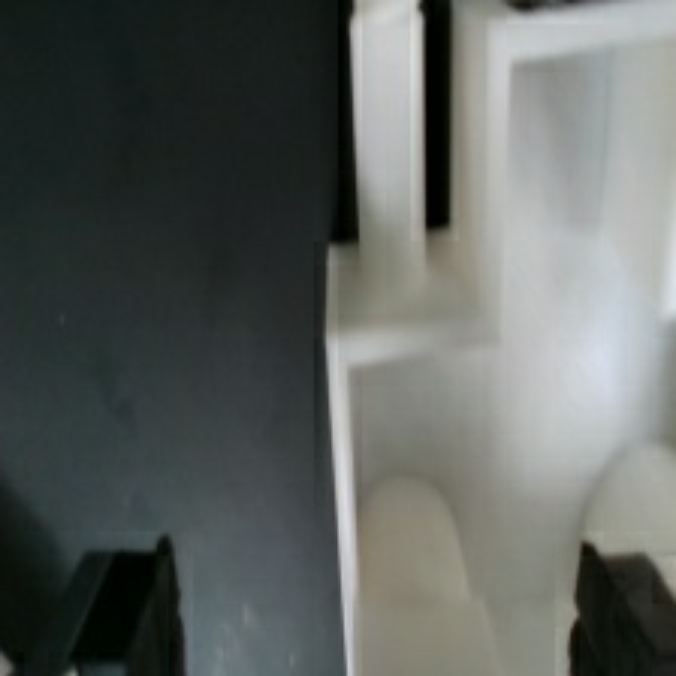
Estimate the distance that separates pixel (x=589, y=339) and pixel (x=13, y=282). I need it in metres.

0.152 m

depth of pixel (x=288, y=239)
I need it in metres.

0.123 m

What is the distance between the camera and pixel (x=402, y=348), in metres?

0.096 m

What's the camera depth reading for pixel (x=433, y=571), in metres?

0.117 m

How much distance separates the camera from pixel (x=544, y=98), in metres?

0.113 m

How far does pixel (x=589, y=339) lie from the point of view of this shot, in metres?

0.126 m

Along the viewing direction, how far away is pixel (x=13, y=282), in metres?

0.125 m

How much distance lies between pixel (x=288, y=239) and pixel (x=433, y=571), point to point, in metres?

0.059 m

